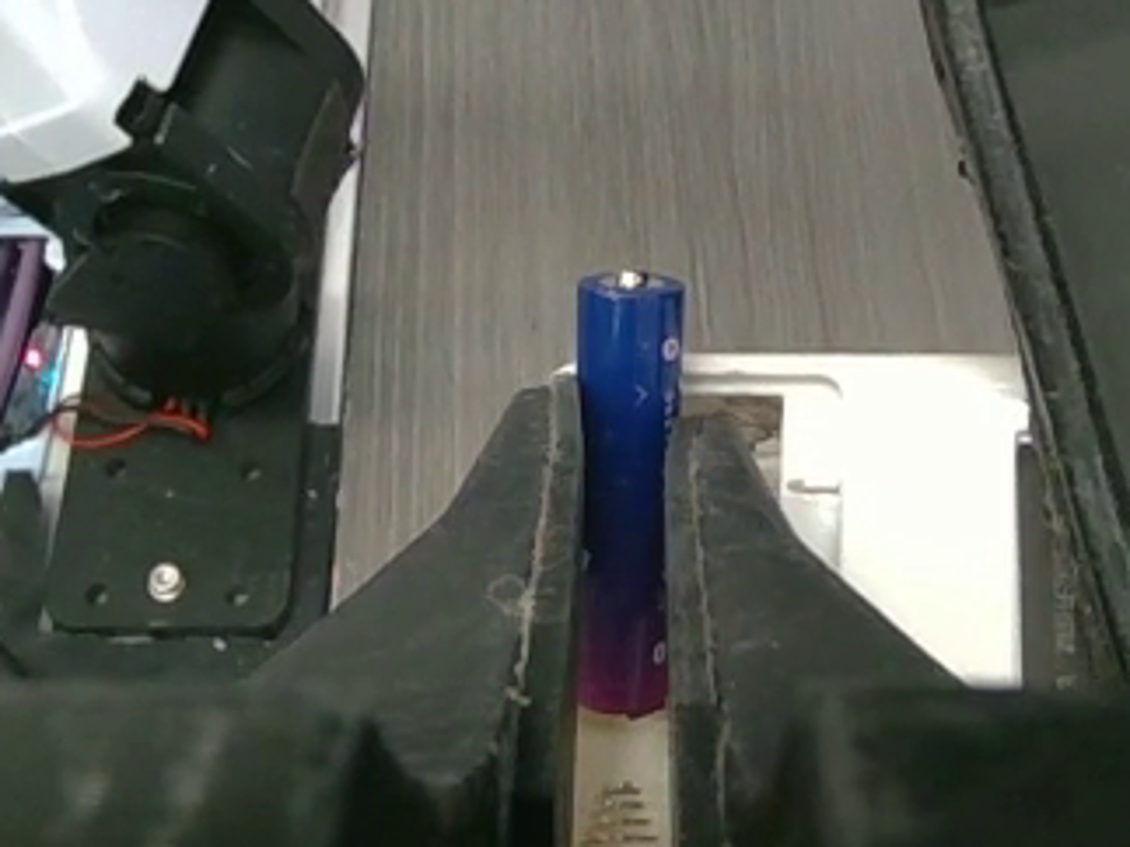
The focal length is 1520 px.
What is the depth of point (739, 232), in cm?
54.0
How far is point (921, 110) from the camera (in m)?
0.578
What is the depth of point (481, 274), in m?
0.522
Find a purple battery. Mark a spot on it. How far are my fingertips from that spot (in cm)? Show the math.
Where the fingertips would meet: pixel (627, 436), depth: about 14.9 cm
Purple battery: pixel (624, 302), depth: about 13.5 cm
Forward = object depth - fingertip depth = 13.5 - 14.9 = -1.4 cm
Right of the fingertips: about 0.0 cm
Down from the fingertips: about -1.3 cm
Total distance = sqrt(forward^2 + right^2 + down^2) = sqrt((-1.4)^2 + 0.0^2 + (-1.3)^2) = 1.9 cm
